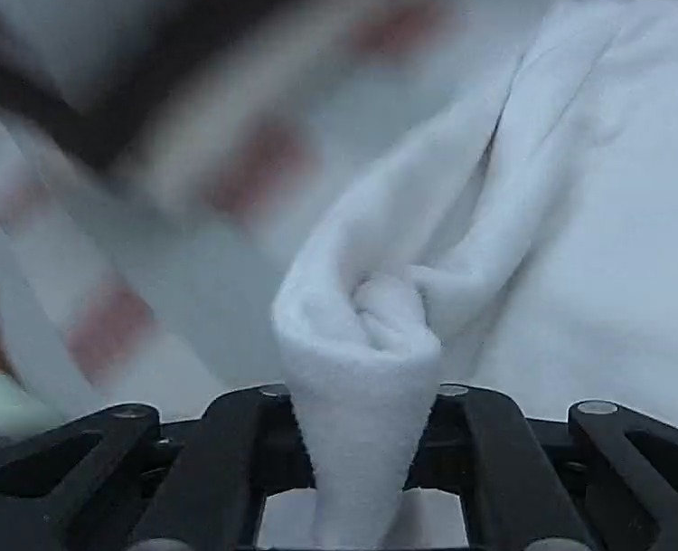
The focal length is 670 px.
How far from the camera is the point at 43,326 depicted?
0.393 m

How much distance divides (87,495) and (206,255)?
0.967 ft

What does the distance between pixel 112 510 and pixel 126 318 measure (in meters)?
0.299

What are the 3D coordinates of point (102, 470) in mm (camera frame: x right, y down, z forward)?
(-28, 24, 75)

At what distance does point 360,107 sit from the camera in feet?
1.225

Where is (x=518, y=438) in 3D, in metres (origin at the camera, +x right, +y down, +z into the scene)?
(0.023, 0.021, 0.083)

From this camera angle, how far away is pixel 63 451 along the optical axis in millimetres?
81

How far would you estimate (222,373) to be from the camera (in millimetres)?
302

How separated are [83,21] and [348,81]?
164 millimetres

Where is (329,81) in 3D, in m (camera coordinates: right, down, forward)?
(-0.006, -0.119, 0.403)

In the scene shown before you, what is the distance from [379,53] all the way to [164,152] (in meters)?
0.145

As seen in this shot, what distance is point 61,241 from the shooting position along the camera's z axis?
44.0 centimetres

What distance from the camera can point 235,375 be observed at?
0.298 m

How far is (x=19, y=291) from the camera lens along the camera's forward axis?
432 millimetres

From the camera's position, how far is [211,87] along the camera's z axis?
0.356 meters

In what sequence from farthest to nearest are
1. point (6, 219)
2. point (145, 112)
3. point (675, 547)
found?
point (6, 219)
point (145, 112)
point (675, 547)

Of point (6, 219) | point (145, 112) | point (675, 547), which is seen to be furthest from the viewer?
point (6, 219)

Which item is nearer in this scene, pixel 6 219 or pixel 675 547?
pixel 675 547

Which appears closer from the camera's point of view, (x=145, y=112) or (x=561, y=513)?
(x=561, y=513)

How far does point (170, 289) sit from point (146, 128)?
0.286ft

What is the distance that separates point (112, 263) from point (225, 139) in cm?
10.4

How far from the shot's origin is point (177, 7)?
0.324 meters
